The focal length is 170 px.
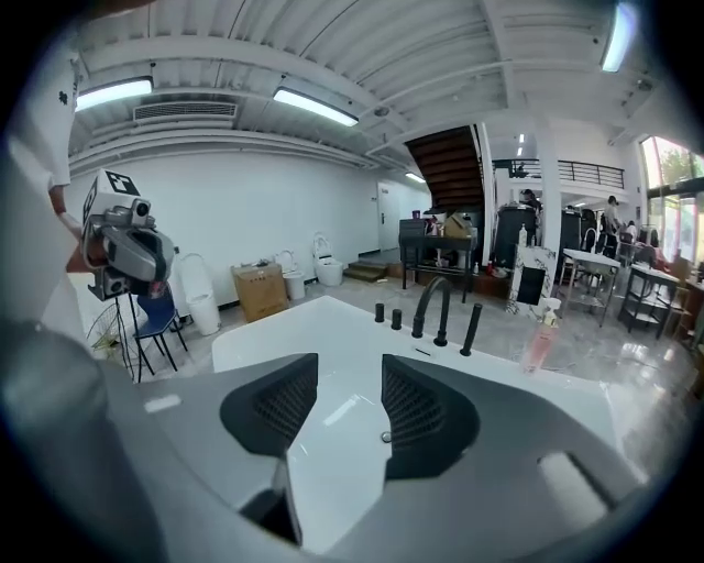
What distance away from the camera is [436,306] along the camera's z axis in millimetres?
2040

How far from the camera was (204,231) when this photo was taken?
194.4 centimetres

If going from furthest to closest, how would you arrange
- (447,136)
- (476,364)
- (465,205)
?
(465,205), (447,136), (476,364)

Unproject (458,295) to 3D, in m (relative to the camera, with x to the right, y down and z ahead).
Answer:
(1.601, 0.287, 2.244)

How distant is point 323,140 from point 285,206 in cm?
157.5

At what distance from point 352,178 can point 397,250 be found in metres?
2.54

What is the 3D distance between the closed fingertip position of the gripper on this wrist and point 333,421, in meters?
0.70

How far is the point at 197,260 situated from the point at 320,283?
7.102 ft

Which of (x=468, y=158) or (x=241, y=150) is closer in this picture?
(x=241, y=150)

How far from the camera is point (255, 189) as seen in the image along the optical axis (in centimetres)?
235.7

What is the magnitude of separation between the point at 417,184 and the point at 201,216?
678.7 cm

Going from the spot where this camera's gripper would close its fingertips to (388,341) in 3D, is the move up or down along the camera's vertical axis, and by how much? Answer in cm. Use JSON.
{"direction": "down", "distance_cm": 24.1}

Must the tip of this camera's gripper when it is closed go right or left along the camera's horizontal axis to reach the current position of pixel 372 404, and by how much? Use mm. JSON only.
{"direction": "right", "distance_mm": 99}

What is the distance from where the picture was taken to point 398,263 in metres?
3.21

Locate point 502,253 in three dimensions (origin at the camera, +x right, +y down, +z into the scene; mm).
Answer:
(2289, -345, 2012)

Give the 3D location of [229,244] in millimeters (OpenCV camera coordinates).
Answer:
(-1900, -491, 2240)

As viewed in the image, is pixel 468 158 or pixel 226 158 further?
pixel 468 158

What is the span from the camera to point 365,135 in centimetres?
262.5

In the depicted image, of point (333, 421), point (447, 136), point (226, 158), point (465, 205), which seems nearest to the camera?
point (333, 421)

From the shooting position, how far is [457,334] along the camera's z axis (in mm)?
1439

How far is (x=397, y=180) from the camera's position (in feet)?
16.32

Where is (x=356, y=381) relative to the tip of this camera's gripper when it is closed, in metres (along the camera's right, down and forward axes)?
(0.035, 0.469, 0.642)

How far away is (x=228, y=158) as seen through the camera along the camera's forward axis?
1.93 m

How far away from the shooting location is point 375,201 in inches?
173.22

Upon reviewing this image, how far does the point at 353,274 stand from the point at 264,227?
6.367ft

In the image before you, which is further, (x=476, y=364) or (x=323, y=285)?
(x=323, y=285)

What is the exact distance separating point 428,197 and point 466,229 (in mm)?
5372
